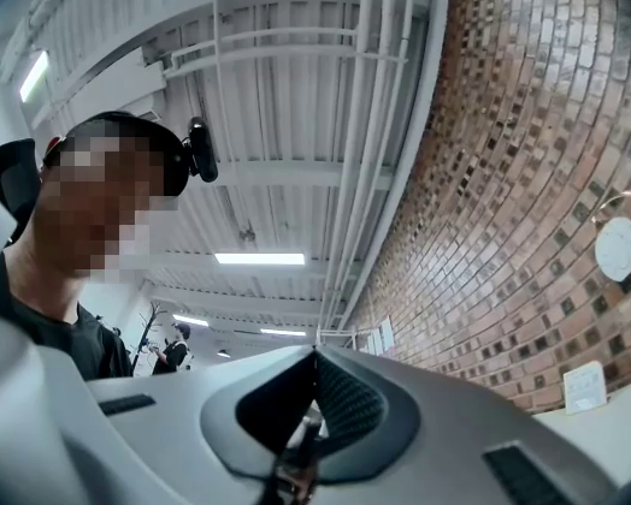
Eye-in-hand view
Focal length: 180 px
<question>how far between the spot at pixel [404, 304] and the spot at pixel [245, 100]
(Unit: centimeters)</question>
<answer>Approximately 239.5 centimeters.</answer>
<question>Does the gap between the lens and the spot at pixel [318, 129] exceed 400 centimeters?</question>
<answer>No</answer>
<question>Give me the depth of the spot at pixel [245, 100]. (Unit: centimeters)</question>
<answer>It's about 139.7 centimeters away.</answer>
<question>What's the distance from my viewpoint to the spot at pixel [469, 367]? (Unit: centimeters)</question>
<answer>The camera is 63.4 centimeters from the spot at pixel [469, 367].</answer>
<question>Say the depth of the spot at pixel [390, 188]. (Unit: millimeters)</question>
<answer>Looks like 1768 millimeters.</answer>
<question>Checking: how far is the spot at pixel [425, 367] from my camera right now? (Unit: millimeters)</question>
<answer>Estimated at 975 millimeters.</answer>
